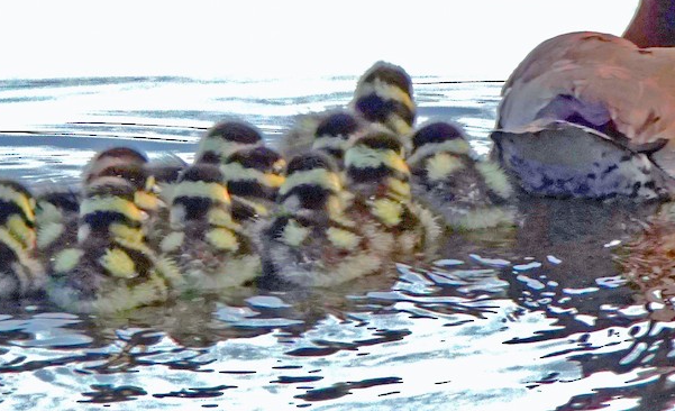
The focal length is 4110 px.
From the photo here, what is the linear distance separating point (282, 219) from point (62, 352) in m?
1.60

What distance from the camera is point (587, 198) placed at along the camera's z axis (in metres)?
13.2

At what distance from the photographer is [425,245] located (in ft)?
39.0

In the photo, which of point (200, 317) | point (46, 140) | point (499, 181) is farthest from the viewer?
point (46, 140)

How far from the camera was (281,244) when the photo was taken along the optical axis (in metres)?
11.1

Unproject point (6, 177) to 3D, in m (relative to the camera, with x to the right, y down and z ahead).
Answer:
(-0.91, -0.08, 11.32)

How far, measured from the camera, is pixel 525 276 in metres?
11.1

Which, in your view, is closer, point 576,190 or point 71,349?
point 71,349

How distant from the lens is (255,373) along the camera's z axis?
9.27m

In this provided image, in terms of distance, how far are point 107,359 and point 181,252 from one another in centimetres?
129

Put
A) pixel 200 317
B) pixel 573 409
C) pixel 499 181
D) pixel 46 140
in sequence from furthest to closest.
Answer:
1. pixel 46 140
2. pixel 499 181
3. pixel 200 317
4. pixel 573 409

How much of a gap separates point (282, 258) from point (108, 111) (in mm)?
4476

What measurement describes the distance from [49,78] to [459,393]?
25.0 feet

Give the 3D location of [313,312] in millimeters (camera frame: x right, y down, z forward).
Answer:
(-60, 271, 10383)

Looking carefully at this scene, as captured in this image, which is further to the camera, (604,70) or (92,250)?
(604,70)

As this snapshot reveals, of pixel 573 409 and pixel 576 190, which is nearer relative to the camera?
pixel 573 409

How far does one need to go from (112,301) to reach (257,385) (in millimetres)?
1413

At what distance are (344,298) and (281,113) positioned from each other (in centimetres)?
496

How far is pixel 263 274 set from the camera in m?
11.1

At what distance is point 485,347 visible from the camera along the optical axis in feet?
31.4

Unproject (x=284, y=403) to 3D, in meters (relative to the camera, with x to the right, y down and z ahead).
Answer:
(-0.11, 0.42, 8.81)

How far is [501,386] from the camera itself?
29.4ft

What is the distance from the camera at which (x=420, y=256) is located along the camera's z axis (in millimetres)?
11630
